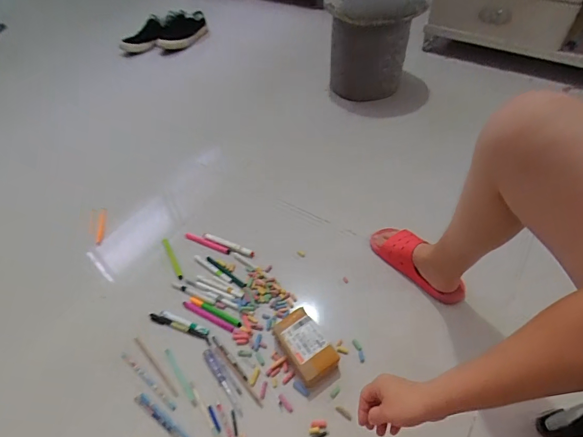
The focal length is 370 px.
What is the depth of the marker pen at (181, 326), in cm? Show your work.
Opposite edges: (149, 315), (208, 336)
Physical size parallel to the image plane ≈ 14.4 cm
Apparent size = √((208 - 149)² + (336 - 315)²) = 63 px
Depth = focal length · physical size / apparent size = 370 · 14.4 / 63 = 84.6 cm
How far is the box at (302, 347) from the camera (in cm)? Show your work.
Opposite edges: (284, 317), (326, 376)
Physical size parallel to the image plane ≈ 15.2 cm
Apparent size = √((326 - 284)² + (376 - 317)²) = 72 px
Depth = focal length · physical size / apparent size = 370 · 15.2 / 72 = 78.1 cm
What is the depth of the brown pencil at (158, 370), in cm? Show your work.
Opposite edges: (135, 337), (178, 396)
Physical size parallel to the image plane ≈ 15.6 cm
Apparent size = √((178 - 135)² + (396 - 337)²) = 73 px
Depth = focal length · physical size / apparent size = 370 · 15.6 / 73 = 79.1 cm
